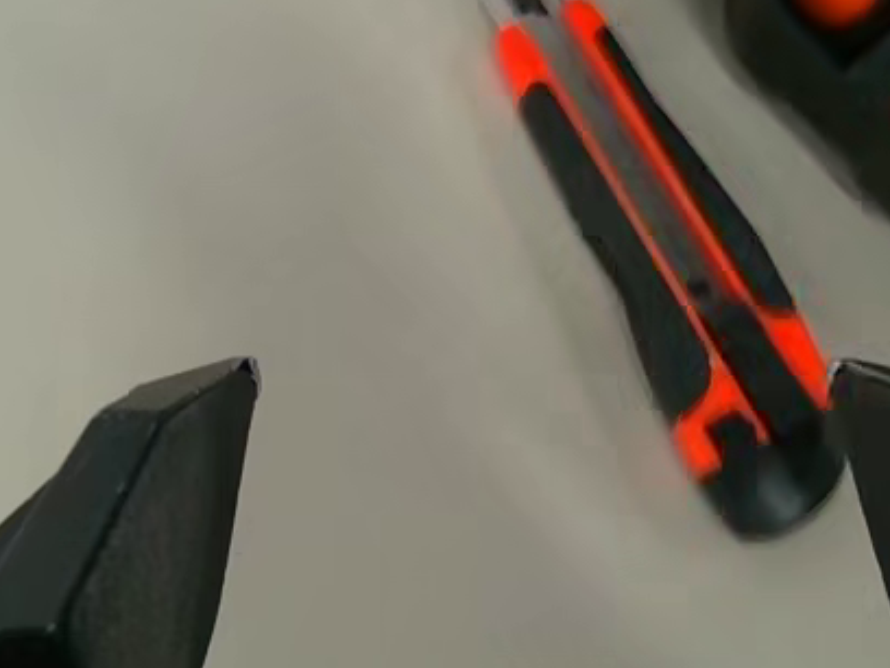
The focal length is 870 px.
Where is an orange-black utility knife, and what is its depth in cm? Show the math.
Position in the image: (731, 361)
Edges: (605, 269), (735, 208)
Span in pixels = sqrt((735 - 605)**2 + (269 - 208)**2) = 144 px
Actual span ~ 3.4 cm
Depth = focal length * actual span / span in pixels = 870 * 3.4 / 144 = 20.5 cm
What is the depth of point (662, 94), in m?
0.23
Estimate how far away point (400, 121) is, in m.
0.22
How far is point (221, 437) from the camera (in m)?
0.09
